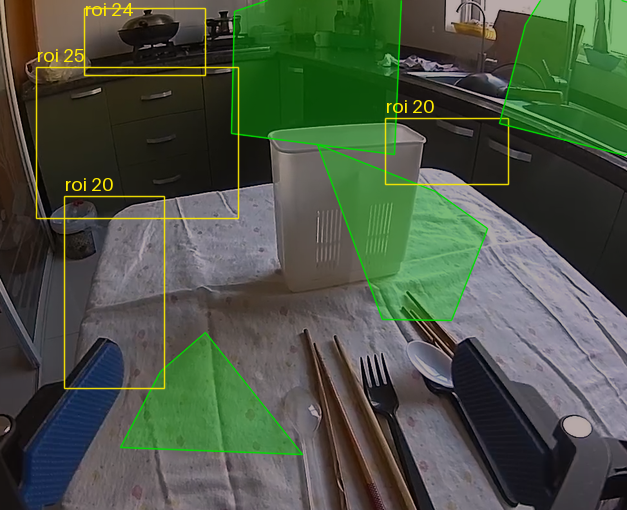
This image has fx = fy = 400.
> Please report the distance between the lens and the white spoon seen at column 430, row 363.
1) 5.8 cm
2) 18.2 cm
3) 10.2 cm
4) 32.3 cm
4)
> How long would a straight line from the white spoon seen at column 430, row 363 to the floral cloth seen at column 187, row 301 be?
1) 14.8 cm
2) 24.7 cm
2)
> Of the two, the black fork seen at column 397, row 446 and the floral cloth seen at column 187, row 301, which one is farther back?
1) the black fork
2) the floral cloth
2)
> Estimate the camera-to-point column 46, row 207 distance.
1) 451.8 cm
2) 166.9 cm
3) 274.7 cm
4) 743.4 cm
2)
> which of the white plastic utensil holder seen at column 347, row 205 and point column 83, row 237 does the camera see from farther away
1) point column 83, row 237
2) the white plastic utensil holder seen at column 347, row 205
1)
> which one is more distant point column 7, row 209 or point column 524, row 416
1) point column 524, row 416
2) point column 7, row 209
2)
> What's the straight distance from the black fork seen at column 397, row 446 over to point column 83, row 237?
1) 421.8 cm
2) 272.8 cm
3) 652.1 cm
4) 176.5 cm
4)
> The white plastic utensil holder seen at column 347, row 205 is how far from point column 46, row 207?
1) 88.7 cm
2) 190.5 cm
2)
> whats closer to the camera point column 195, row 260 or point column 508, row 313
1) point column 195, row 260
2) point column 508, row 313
2)
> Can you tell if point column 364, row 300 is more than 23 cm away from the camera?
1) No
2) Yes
2)
